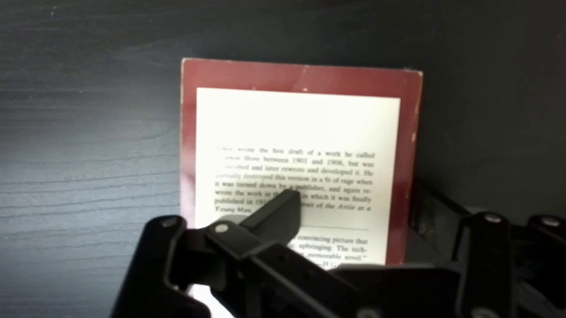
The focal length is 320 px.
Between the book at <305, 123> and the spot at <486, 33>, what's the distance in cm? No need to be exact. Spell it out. Ten centimetres.
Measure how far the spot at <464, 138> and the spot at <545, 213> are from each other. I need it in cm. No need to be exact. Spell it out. Six centimetres.
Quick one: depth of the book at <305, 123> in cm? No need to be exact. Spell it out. Fifteen centimetres.
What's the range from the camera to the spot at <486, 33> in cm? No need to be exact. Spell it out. Fifteen centimetres.
